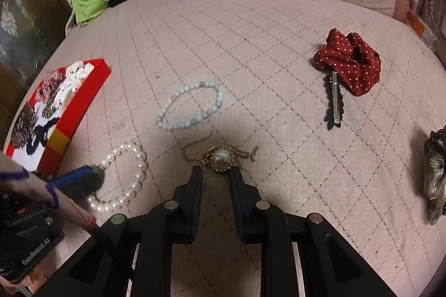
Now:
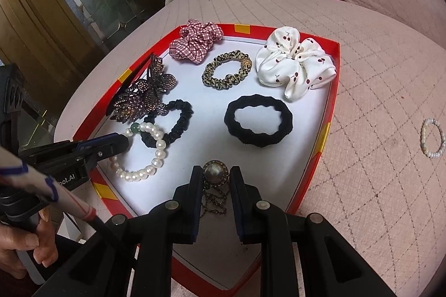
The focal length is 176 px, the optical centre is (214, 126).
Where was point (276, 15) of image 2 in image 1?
[106, 39]
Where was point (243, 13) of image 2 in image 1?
[90, 45]
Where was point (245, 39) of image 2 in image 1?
hidden
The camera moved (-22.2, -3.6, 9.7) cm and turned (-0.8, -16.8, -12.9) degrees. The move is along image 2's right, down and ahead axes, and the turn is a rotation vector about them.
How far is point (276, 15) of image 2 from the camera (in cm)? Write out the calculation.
In image 1: (106, 39)
Lens distortion: too large to triangulate
Depth by eye ≈ 27.8 cm
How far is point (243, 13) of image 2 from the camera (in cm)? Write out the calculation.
In image 1: (90, 45)
Lens distortion: too large to triangulate
Depth by eye ≈ 31.4 cm
